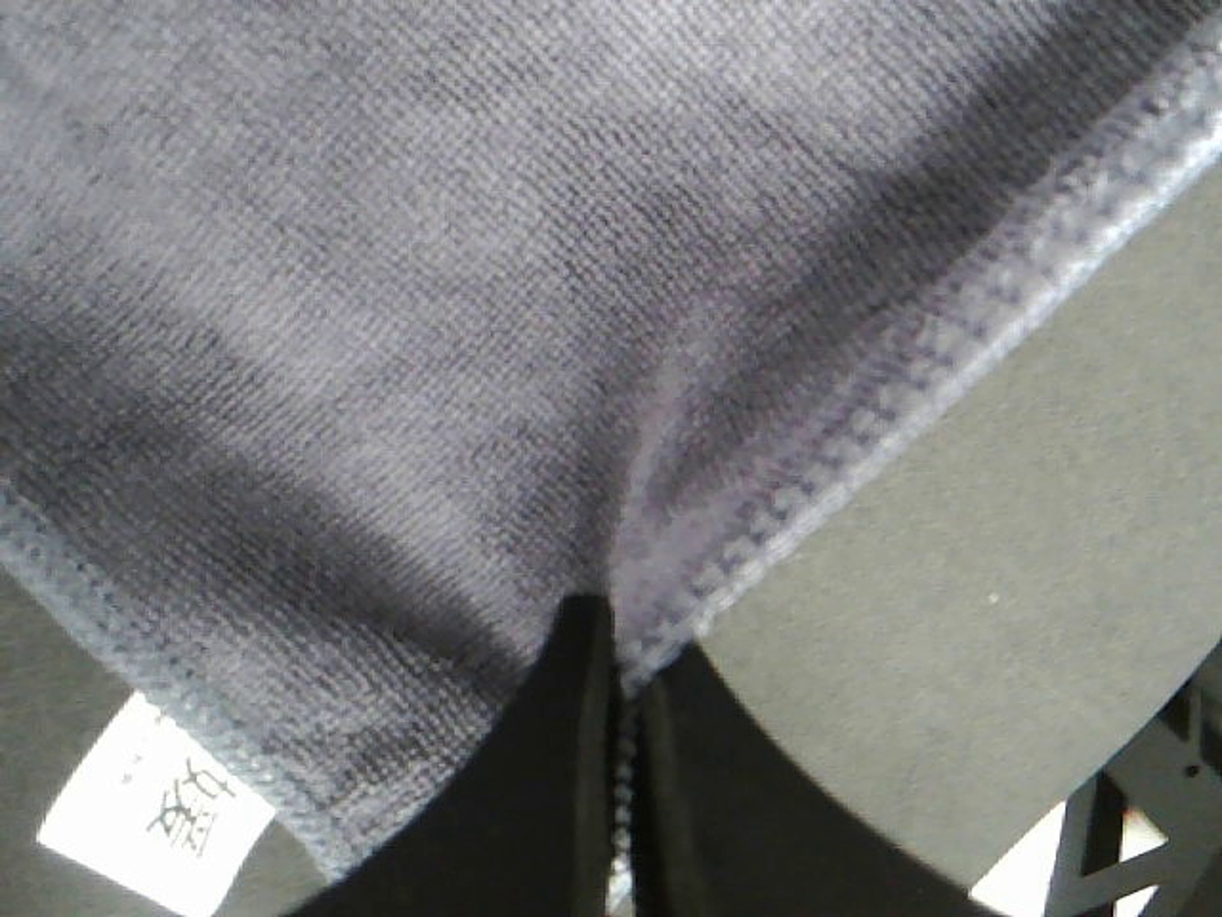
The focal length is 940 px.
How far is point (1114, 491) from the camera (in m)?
0.19
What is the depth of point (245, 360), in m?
0.13
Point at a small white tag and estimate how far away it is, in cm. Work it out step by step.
Pixel: (149, 812)
Endpoints: (80, 763), (244, 861)
Apparent span = √((244 − 80)² + (861 − 763)²) = 191 px
Physical span ≈ 3.8 cm
Depth = focal length × physical span ÷ apparent span = 940 × 3.8 ÷ 191 = 18.7 cm
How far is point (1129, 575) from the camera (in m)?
0.21
